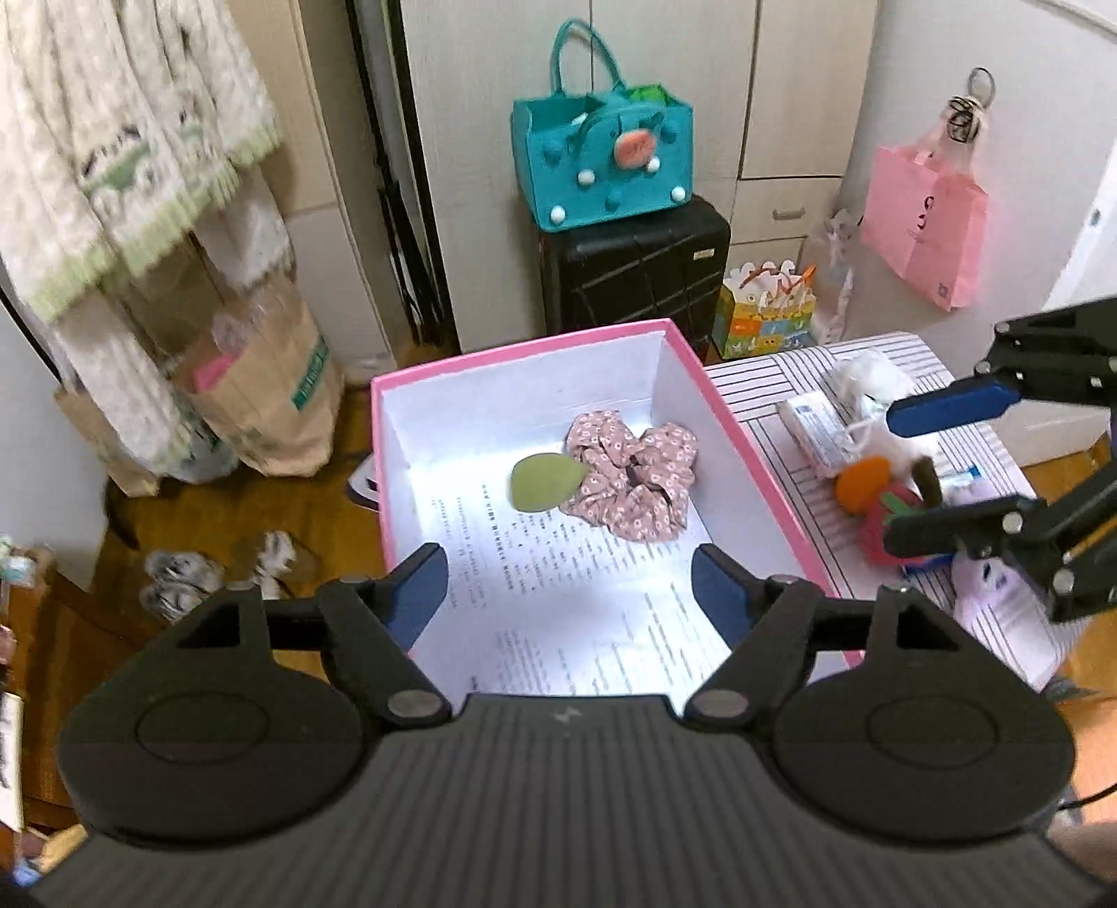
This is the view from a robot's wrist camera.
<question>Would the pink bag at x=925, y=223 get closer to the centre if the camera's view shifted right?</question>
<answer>Yes.</answer>
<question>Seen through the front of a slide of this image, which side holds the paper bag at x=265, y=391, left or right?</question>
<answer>Left.</answer>
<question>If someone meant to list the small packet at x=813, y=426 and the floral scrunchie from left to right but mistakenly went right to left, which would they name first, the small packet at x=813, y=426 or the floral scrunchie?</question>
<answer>The small packet.</answer>
